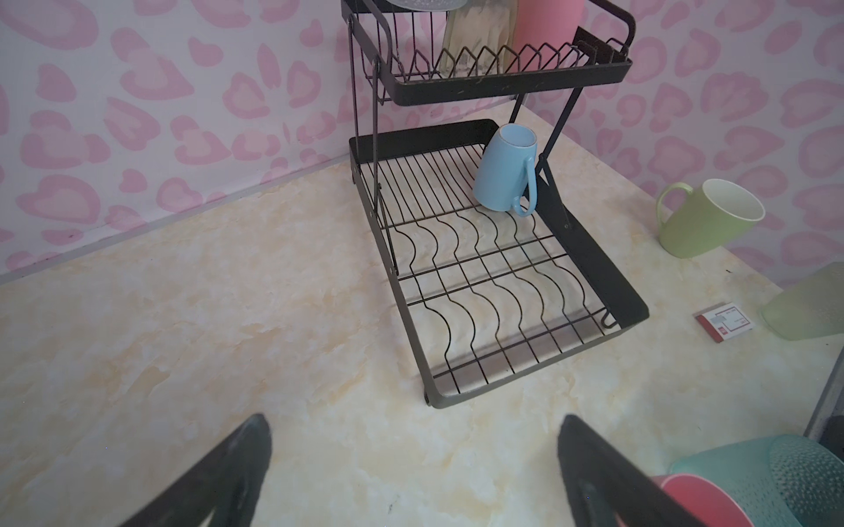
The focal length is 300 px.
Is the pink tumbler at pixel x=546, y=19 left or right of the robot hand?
Going by the photo, right.

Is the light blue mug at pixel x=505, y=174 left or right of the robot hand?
Going by the photo, right.

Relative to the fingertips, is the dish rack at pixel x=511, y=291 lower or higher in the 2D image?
In the 2D image, the dish rack at pixel x=511, y=291 appears higher than the fingertips.

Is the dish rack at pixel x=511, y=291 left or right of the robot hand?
Going by the photo, right.

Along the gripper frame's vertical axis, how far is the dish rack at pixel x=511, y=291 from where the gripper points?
It's 13.2 centimetres down in the gripper's frame.

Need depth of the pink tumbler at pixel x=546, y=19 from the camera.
I'd say 31.6 centimetres.

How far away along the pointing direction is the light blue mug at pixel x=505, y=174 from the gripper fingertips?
Roughly 38.7 centimetres.

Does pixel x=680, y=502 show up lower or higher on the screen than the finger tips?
Pixel x=680, y=502 is lower in the photo.

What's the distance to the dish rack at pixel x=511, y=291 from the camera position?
Looks like 41.2 centimetres.

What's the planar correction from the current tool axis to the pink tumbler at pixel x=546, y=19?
Shift 14.5 centimetres right and 16.4 centimetres up.

